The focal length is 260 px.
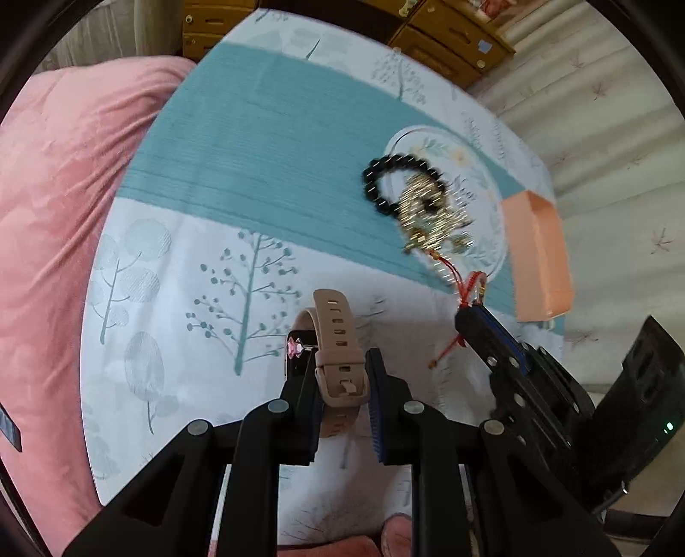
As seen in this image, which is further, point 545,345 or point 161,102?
point 545,345

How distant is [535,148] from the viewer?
1.617ft

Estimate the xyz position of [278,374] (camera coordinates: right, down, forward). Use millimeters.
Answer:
(-47, 63, 187)

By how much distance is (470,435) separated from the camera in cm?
6.5

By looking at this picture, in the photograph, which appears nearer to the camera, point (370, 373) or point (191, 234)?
point (370, 373)

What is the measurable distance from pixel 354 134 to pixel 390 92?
10.7 centimetres

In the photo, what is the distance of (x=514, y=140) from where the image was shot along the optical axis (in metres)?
0.369

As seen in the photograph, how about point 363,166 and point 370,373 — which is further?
point 363,166

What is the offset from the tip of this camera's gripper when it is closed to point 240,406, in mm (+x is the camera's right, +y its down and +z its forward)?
(-75, 52, 44)

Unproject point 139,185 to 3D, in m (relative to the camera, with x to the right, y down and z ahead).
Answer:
(-0.166, -0.086, 0.156)

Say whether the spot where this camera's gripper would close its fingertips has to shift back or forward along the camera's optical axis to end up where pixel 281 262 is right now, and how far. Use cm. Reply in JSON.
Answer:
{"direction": "forward", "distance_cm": 6.6}

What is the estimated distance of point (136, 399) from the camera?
14.4cm

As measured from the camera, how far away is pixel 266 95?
0.659ft

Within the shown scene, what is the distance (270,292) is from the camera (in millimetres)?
191

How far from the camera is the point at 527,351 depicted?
151mm

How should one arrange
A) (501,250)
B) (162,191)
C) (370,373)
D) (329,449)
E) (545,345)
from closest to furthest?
1. (370,373)
2. (162,191)
3. (329,449)
4. (501,250)
5. (545,345)

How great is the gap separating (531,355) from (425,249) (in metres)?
0.139

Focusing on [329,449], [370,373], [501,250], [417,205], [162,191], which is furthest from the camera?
[501,250]

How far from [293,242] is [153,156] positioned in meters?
0.150

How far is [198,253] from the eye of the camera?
0.570 feet

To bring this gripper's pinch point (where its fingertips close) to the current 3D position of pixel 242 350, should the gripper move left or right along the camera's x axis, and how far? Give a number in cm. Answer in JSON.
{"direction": "left", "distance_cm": 7.2}

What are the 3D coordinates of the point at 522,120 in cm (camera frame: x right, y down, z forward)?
(49.7, -46.7, 48.3)

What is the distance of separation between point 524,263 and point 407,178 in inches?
7.58

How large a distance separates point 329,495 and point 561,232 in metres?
0.480

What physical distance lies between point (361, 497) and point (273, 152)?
0.330 meters

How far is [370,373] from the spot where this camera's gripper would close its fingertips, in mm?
32

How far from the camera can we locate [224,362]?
6.84 inches
